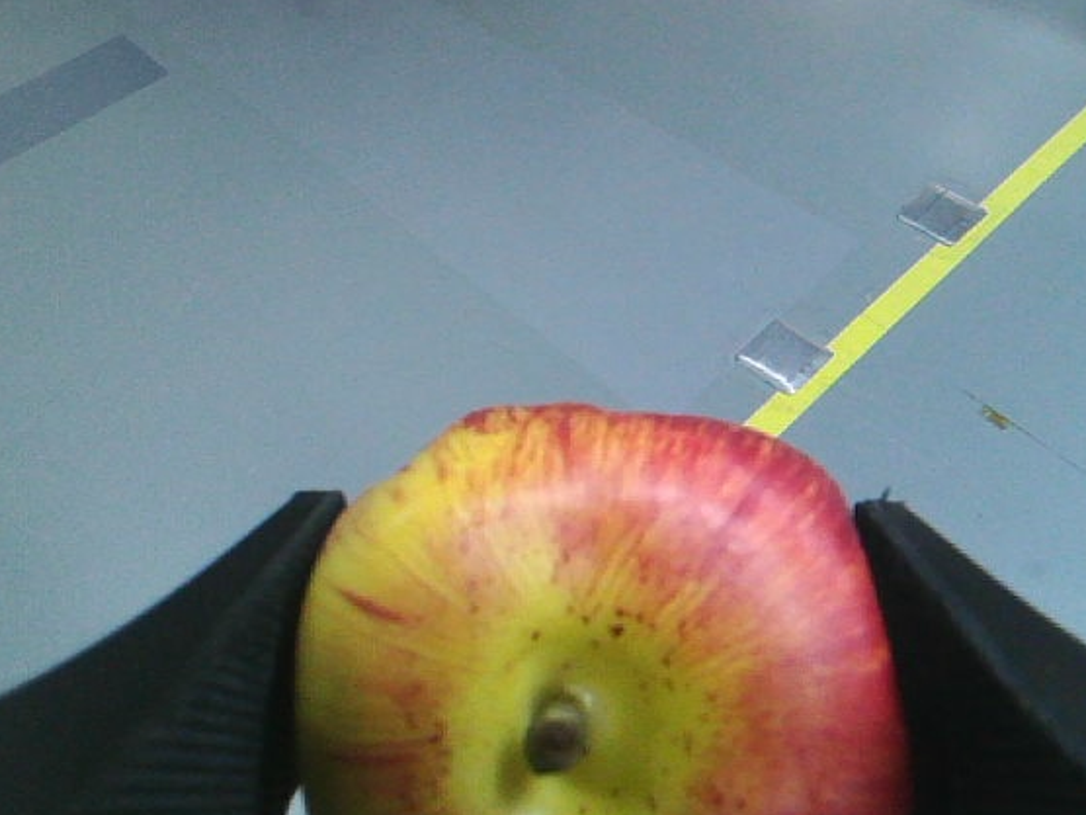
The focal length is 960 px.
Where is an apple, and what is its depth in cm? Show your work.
Pixel: (592, 614)
Opposite edges: (303, 614), (879, 614)
Span in the image = 879 − 303 = 576 px
True span ≈ 6.0 cm
Distance from the camera = focal length × true span ÷ span in the image = 960 × 6.0 ÷ 576 = 10.0 cm
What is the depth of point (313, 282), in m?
1.76
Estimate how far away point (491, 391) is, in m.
1.56
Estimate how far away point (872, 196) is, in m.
1.77
